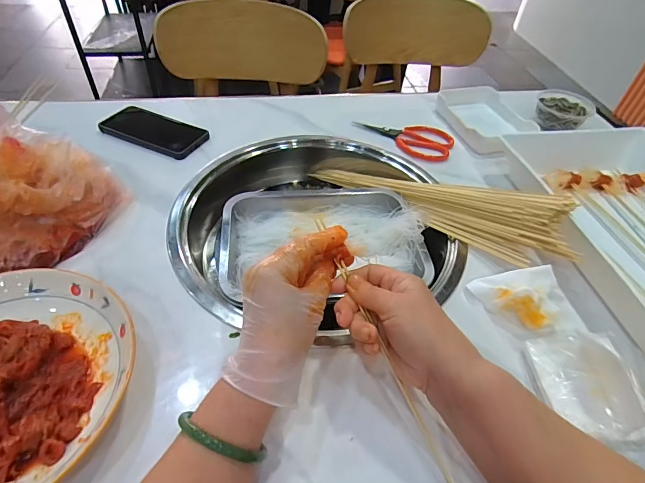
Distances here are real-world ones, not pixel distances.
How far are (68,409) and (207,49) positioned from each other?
0.77 meters

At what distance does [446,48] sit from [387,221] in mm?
702

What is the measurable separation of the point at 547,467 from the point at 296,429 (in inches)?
7.59

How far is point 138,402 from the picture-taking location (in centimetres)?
35.2

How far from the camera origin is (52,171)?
0.46 meters

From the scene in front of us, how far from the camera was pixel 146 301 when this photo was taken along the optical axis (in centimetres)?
41.9

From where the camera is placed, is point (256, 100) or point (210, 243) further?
point (256, 100)

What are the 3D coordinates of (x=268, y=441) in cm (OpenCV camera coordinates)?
(-4.6, 17.2, 33.7)

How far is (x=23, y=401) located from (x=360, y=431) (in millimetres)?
288

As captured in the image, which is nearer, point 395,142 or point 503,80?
point 395,142

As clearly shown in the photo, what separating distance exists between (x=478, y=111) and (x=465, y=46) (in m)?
0.37

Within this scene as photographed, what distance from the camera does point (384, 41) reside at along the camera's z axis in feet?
3.40

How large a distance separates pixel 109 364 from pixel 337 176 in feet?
1.41

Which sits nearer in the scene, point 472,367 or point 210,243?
point 472,367

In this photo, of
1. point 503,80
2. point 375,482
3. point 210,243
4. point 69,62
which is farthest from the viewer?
point 503,80

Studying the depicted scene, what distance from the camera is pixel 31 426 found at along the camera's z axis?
12.04 inches

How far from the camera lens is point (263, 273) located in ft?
1.04

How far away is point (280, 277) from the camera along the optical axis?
1.038 ft

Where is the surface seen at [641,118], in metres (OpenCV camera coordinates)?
(1.492, -0.579, 1.836)

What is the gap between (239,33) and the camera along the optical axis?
2.751ft

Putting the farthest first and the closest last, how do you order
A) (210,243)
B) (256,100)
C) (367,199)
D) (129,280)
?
(256,100)
(367,199)
(210,243)
(129,280)

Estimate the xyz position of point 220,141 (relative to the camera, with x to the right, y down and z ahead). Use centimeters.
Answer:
(-16.4, -16.1, 62.9)

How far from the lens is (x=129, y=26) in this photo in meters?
1.65
